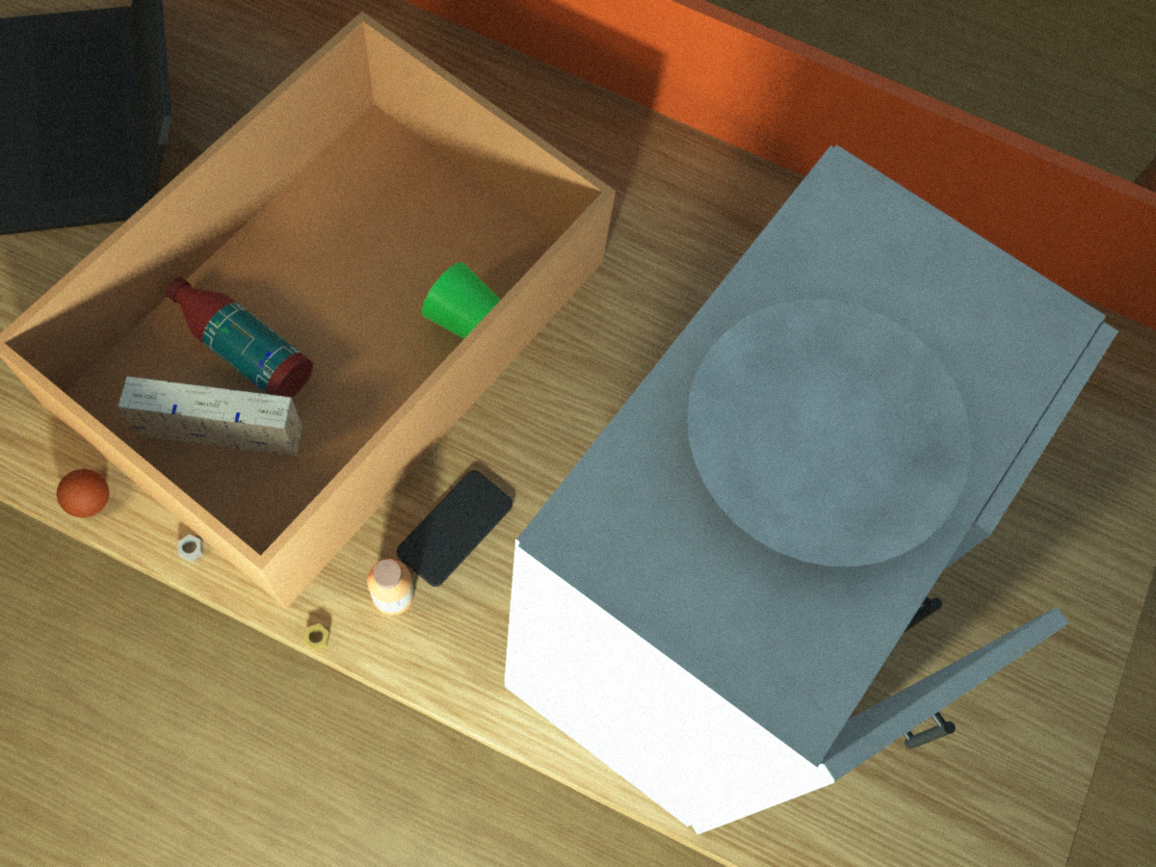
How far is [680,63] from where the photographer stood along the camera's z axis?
62.70 inches

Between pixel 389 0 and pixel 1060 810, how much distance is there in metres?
1.37

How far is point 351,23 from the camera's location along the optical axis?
59.52 inches

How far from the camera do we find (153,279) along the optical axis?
1491mm

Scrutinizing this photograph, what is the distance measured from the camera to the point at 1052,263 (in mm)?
1606

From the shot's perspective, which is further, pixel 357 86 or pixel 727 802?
pixel 357 86

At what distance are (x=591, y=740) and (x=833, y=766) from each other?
0.52 metres

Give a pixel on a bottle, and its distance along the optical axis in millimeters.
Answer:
(242,339), 1457 millimeters

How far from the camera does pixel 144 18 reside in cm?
155.0

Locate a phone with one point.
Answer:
(454,528)

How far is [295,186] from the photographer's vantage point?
161.3 cm

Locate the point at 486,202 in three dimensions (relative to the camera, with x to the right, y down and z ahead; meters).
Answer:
(-0.121, -0.307, 1.625)

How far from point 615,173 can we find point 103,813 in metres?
1.26

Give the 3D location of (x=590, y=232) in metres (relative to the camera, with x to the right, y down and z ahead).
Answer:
(0.015, -0.242, 1.472)

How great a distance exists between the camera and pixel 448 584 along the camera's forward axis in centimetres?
143.4

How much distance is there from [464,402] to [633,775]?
48.3 centimetres

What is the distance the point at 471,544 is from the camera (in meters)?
1.45

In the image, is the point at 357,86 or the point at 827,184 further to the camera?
the point at 357,86
